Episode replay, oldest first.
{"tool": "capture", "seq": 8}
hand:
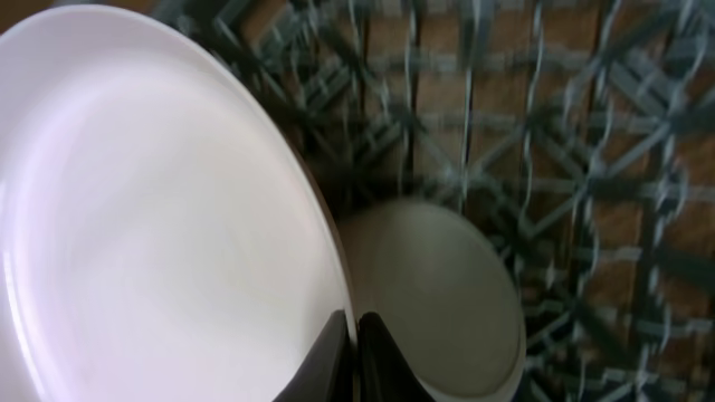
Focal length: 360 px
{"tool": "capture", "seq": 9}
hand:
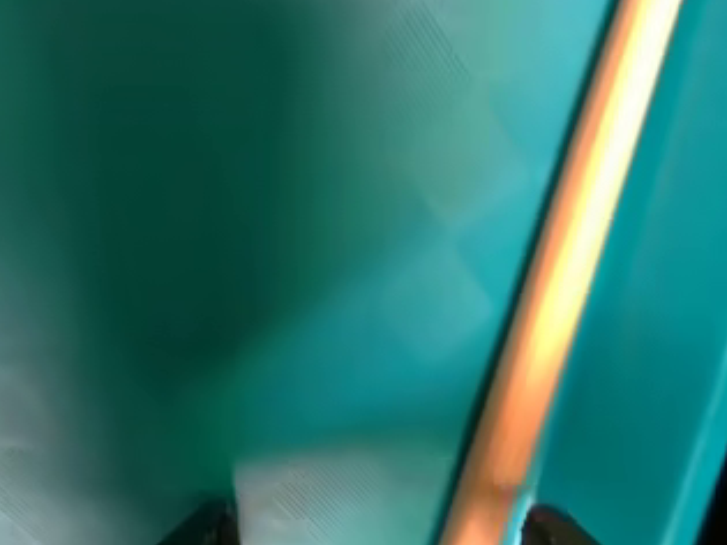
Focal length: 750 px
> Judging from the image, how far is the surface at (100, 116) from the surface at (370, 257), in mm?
34 mm
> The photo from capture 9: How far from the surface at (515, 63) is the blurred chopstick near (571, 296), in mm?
29 mm
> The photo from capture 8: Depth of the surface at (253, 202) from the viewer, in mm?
131 mm
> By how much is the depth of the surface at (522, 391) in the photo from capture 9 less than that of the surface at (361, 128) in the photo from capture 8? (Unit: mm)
156 mm
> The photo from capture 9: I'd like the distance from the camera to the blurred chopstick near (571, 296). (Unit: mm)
93 mm
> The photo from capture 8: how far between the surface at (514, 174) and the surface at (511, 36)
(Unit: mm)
85 mm
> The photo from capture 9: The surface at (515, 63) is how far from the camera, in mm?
87 mm
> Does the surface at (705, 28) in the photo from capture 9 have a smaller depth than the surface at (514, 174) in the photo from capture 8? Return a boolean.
True
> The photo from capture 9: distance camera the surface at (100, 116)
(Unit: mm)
81 mm
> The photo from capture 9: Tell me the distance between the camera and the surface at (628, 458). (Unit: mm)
98 mm
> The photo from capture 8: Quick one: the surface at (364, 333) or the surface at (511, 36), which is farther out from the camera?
The surface at (511, 36)
